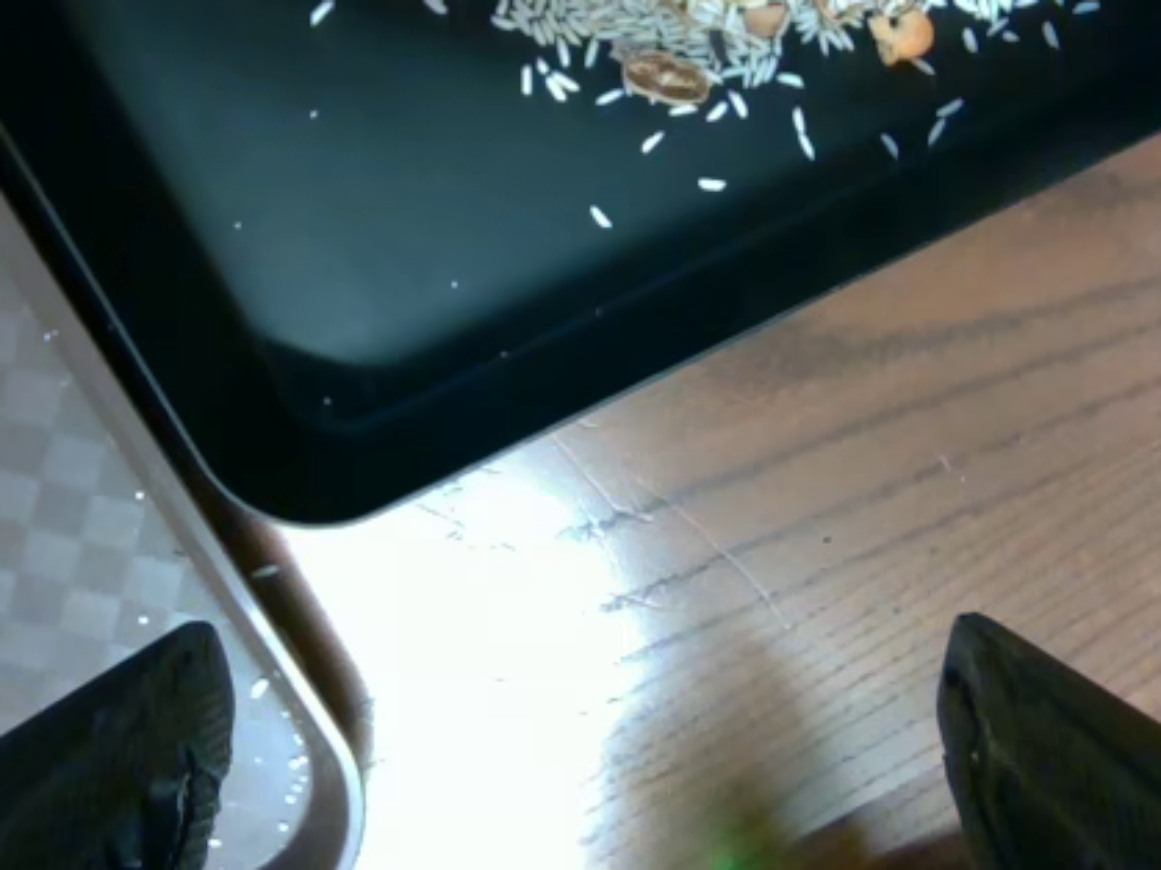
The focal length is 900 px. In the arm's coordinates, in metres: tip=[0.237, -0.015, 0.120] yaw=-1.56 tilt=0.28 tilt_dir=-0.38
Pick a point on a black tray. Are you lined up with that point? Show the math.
Black tray: pixel (364, 295)
Where the gripper would land: (519, 461)
Error right in the picture ~ -0.036 m
Error up in the picture ~ 0.031 m
Picture right, in the arm's axes = (cos(yaw), sin(yaw)) = (cos(-1.56), sin(-1.56)) = (0.011, -1.000)
Picture up, in the arm's axes = (-sin(yaw), cos(yaw)) = (1.000, 0.011)
Move = error right * picture right + error up * picture up = -0.036 * (0.011, -1.000) + 0.031 * (1.000, 0.011) = (0.031, 0.036) m
New position = tip + move = (0.237, -0.015) + (0.031, 0.036) = (0.268, 0.021) m
Distance to move = sqrt(0.031**2 + 0.036**2) = 0.048 m
Lined up (within 0.02 m)? 0.048 >= 0.02, so no
